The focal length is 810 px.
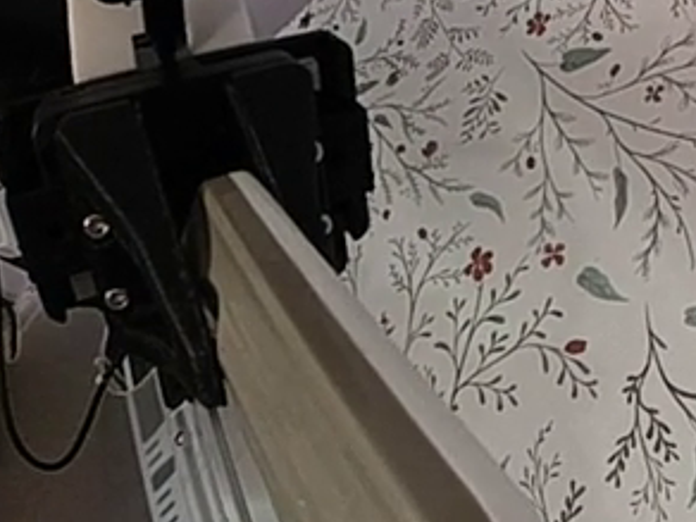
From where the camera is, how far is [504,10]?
0.515 meters

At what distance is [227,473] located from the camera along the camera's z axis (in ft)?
1.686

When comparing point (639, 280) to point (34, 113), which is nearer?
point (34, 113)

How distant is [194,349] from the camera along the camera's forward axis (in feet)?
0.497

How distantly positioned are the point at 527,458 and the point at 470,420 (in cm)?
4.1

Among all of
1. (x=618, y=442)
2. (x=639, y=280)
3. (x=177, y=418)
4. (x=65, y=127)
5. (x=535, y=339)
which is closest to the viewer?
(x=65, y=127)

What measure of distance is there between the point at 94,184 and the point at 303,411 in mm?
92

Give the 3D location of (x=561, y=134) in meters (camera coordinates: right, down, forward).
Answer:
(0.118, -0.071, 0.438)

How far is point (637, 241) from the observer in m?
0.380

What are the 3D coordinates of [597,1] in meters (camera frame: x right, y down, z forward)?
(0.149, -0.159, 0.461)

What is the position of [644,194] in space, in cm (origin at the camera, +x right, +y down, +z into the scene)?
(14.8, -3.3, 38.7)

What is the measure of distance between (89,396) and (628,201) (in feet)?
1.574

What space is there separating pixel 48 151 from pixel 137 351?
55 mm

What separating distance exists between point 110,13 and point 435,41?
1.234 feet

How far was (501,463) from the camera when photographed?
38.3 centimetres

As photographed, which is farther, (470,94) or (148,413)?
(148,413)

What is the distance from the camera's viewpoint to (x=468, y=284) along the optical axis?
17.39 inches

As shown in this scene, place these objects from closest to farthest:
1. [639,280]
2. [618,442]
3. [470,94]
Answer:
[618,442] < [639,280] < [470,94]

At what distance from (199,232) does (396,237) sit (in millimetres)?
333

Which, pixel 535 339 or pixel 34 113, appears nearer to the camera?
pixel 34 113

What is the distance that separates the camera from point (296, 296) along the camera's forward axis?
0.412ft

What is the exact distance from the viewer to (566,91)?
17.70 inches

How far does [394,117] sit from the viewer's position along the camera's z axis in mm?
543
